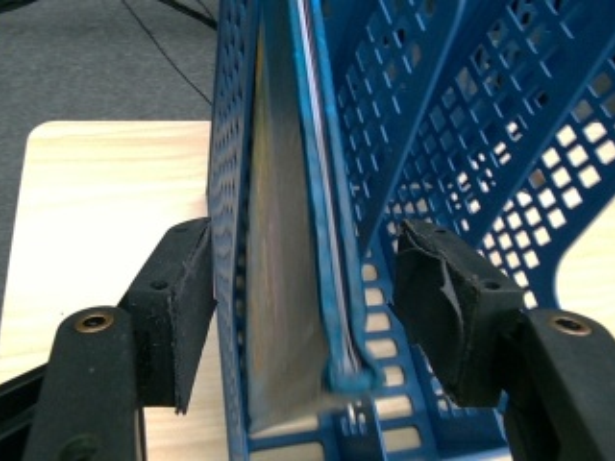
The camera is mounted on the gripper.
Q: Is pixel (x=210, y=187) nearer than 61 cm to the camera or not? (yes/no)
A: yes
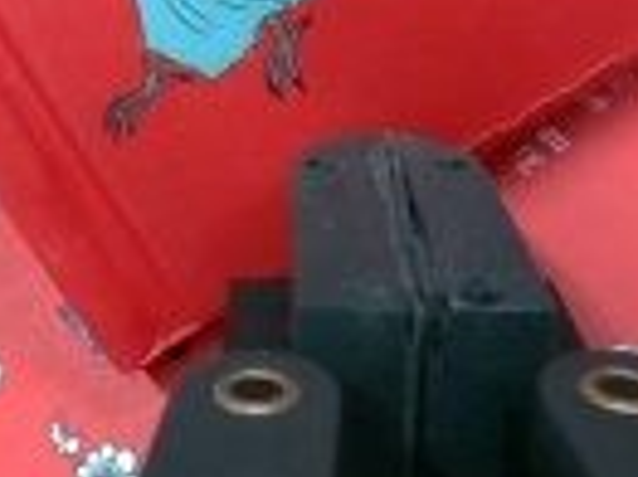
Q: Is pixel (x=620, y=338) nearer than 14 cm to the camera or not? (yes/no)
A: yes
